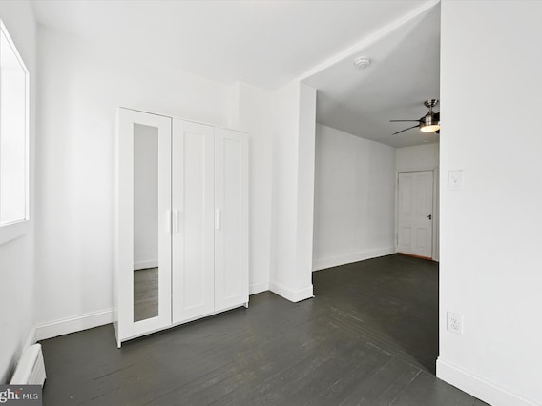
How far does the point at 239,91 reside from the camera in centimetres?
318

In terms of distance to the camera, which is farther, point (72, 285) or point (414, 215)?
point (414, 215)

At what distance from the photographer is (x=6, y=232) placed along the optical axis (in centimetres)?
140

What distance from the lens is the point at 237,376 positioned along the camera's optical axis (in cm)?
178

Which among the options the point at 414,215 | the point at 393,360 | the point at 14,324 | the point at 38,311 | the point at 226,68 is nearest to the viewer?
the point at 14,324

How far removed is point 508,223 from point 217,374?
219 centimetres

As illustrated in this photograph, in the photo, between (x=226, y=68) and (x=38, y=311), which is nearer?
(x=38, y=311)

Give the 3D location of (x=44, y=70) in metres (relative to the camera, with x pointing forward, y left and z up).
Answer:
(2.29, 2.03, 1.19)

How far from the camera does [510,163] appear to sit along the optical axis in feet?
4.70

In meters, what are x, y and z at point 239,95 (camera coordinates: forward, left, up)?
(3.18, 0.39, 1.38)

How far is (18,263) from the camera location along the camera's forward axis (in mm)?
1735

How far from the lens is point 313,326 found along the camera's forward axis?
2487 mm

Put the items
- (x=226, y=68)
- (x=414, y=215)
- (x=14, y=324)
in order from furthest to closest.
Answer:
(x=414, y=215), (x=226, y=68), (x=14, y=324)

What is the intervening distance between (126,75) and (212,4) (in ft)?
4.32

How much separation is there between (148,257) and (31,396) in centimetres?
111

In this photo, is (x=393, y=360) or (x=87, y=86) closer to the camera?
(x=393, y=360)

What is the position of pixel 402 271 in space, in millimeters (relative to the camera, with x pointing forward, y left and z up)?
(4518, -2481, -1287)

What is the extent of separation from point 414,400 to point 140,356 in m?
2.02

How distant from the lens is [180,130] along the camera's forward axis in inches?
95.8

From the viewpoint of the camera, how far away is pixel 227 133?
274 cm

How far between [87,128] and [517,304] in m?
3.67

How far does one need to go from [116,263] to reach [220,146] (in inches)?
58.4

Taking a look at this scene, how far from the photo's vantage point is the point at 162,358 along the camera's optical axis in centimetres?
198
